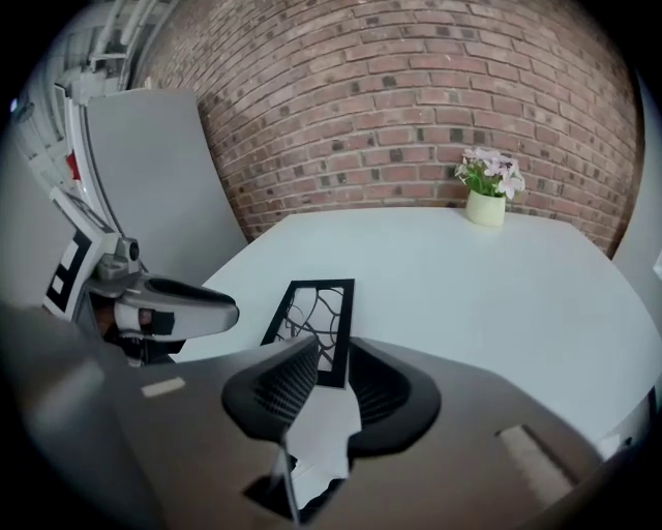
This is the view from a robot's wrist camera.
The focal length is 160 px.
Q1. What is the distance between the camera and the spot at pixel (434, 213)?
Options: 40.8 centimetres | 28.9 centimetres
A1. 40.8 centimetres

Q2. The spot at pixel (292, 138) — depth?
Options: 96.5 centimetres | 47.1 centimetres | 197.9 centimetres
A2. 47.1 centimetres

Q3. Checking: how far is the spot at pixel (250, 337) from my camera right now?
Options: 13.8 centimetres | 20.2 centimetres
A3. 20.2 centimetres

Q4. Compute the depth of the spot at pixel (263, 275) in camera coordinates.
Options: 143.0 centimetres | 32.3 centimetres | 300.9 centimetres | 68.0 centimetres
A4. 32.3 centimetres

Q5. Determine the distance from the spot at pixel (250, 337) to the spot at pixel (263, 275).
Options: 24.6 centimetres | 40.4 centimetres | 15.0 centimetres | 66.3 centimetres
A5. 15.0 centimetres

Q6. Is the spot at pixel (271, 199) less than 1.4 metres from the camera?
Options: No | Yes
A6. Yes

